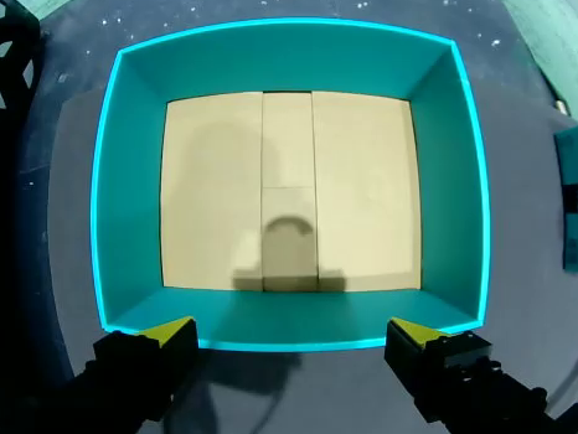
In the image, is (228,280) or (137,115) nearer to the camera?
(137,115)

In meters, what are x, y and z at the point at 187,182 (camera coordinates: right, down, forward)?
(-0.135, -0.046, 0.331)

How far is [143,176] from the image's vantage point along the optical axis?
0.288 meters

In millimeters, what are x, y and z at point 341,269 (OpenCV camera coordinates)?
(66, 66, 323)

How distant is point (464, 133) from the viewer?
209mm

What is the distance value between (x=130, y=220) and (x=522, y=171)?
602mm

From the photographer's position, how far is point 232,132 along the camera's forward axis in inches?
13.04

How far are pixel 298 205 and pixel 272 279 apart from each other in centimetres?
9.9

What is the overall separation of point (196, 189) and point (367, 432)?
469 millimetres

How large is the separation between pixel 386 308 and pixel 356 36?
287 mm

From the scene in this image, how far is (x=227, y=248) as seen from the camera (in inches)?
12.89

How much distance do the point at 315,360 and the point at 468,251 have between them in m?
0.243

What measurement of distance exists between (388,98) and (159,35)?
1.317ft

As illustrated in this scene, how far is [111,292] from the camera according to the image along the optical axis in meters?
0.211

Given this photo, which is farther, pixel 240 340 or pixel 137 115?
pixel 137 115

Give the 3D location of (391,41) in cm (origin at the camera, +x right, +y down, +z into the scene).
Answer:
(10.3, -18.6, 21.5)

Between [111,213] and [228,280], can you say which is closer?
[111,213]

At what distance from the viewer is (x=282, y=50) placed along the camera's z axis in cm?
24.4

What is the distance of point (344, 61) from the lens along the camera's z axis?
0.855 ft

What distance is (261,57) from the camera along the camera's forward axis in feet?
0.843

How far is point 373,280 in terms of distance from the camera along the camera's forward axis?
0.321 metres

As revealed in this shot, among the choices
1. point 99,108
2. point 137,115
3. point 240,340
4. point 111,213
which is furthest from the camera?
point 99,108

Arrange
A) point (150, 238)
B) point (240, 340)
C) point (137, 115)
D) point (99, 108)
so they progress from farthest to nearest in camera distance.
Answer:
point (99, 108)
point (150, 238)
point (137, 115)
point (240, 340)
